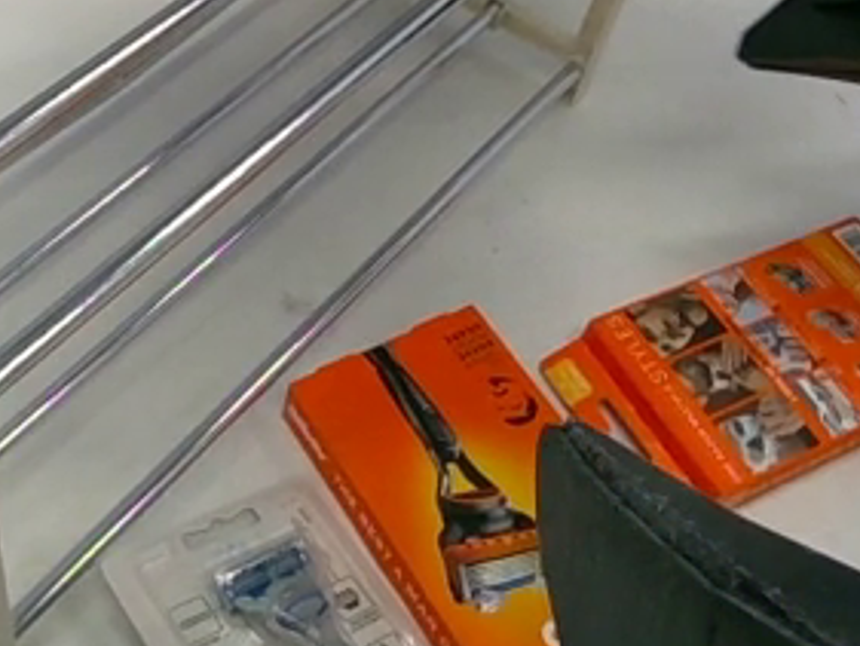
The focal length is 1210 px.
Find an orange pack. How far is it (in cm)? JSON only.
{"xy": [766, 365], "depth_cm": 54.2}
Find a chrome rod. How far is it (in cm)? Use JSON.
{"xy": [182, 457], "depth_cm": 50.8}
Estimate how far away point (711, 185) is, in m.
0.644
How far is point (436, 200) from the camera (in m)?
0.611
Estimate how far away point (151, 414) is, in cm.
52.2
